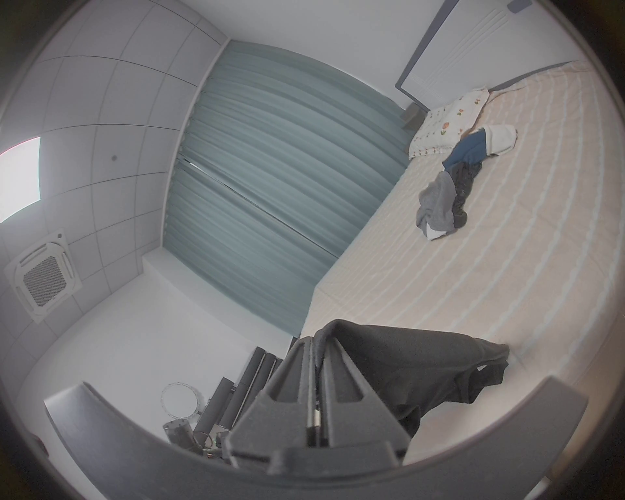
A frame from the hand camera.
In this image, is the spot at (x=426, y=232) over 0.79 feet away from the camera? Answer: yes
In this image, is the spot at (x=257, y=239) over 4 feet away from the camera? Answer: yes
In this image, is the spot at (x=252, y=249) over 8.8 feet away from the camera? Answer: no
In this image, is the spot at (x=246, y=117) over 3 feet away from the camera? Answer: yes
